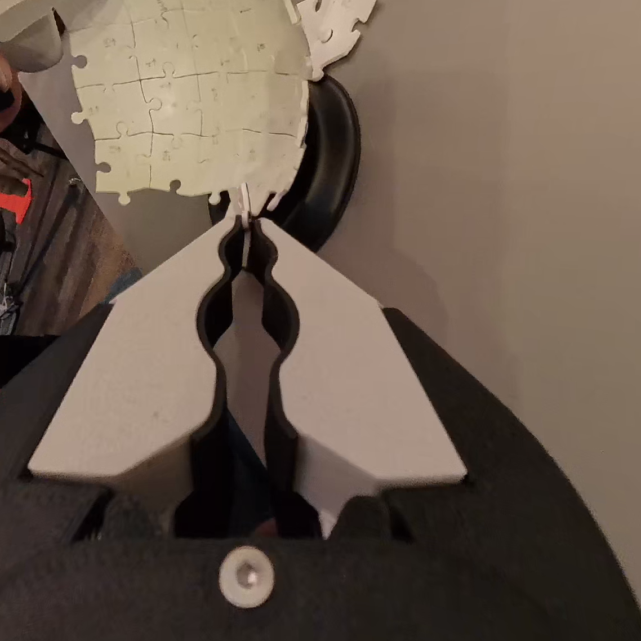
How far into the scene is pixel column 327, row 22, counting from the camera?
approx. 180 millimeters
Which is nearer in depth, pixel column 626, row 151 or pixel column 121, row 388?
pixel column 121, row 388
what depth is pixel column 148, row 389 at
approx. 74 millimeters
